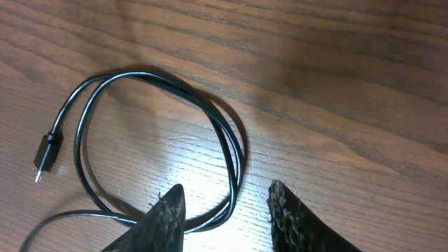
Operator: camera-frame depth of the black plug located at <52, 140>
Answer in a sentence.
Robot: In this image, the depth of the black plug located at <52, 140> is roughly 18.6 centimetres.
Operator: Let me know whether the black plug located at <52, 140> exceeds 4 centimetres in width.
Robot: no
